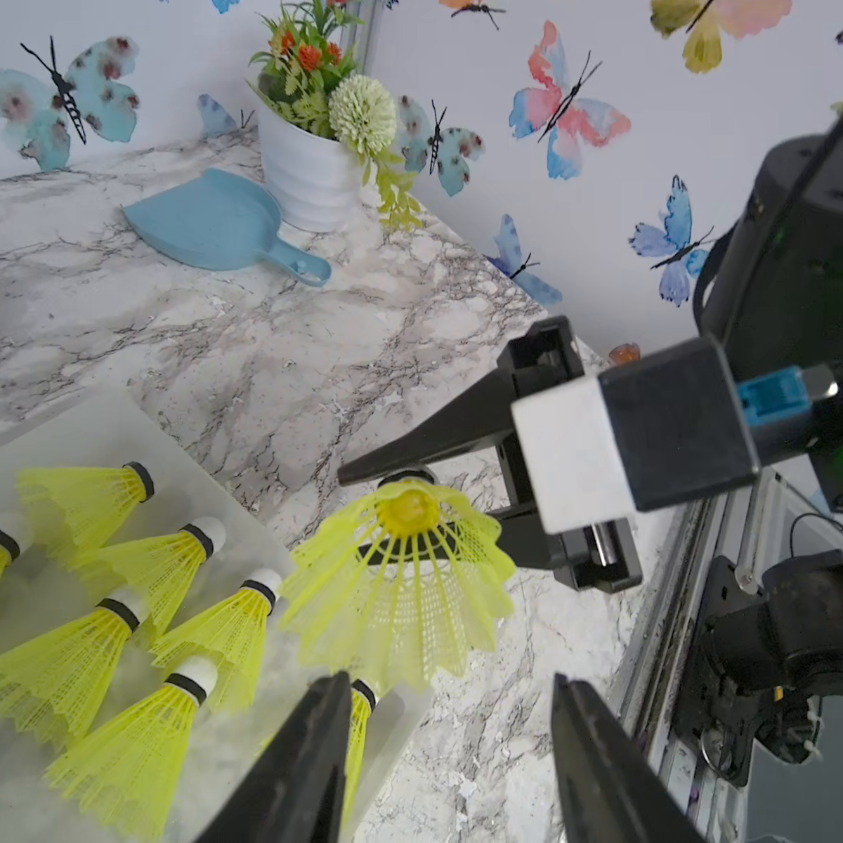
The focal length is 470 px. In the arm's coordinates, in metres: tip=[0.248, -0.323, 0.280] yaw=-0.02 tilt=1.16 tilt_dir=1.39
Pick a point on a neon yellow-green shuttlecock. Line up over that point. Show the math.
Neon yellow-green shuttlecock: pixel (45, 683)
Spot straight below the gripper: (297, 783)
Gap right in the image ≈ -0.136 m
Gap up in the image ≈ 0.033 m
Image right, in the arm's axes = (cos(yaw), sin(yaw)) = (cos(-0.02), sin(-0.02)) = (1.000, -0.020)
Image up, in the arm's axes = (-sin(yaw), cos(yaw)) = (0.020, 1.000)
Move = gap right · image right + gap up · image up = -0.136 · (1.000, -0.020) + 0.033 · (0.020, 1.000) = (-0.135, 0.036) m
New position = tip + move = (0.248, -0.323) + (-0.135, 0.036) = (0.113, -0.287) m
Length of the move = √((-0.135)² + 0.036²) = 0.140 m
Already lined up (within 0.02 m)? 0.140 ≥ 0.02, so no
